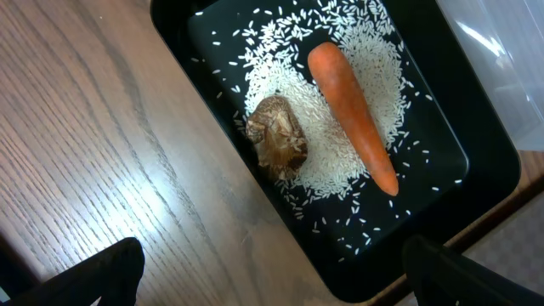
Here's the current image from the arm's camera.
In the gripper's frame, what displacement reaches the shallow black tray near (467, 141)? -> In the gripper's own frame, the offset from the fingertips to the shallow black tray near (467, 141) is 17.7 centimetres to the right, 2.8 centimetres down and 15.8 centimetres forward.
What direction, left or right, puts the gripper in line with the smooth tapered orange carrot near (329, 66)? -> Hmm, right.
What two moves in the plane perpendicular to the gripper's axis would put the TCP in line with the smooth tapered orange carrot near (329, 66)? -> You'd move 4.2 centimetres to the right and 3.9 centimetres up.
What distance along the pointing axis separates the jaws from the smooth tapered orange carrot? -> Roughly 14.6 centimetres.
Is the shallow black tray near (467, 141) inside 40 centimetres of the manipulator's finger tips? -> Yep.
